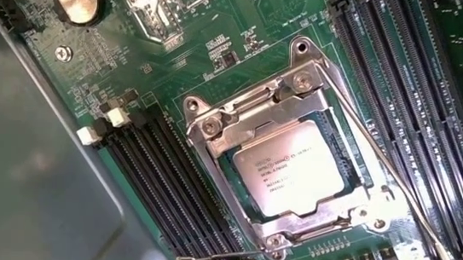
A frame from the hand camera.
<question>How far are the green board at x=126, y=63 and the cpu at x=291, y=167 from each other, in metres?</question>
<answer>0.094 m</answer>
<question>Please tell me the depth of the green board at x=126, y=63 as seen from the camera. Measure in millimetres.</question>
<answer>164 mm</answer>
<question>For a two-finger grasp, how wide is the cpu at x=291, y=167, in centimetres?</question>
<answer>4.3 cm</answer>
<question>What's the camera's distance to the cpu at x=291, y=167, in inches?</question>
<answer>6.2 in</answer>
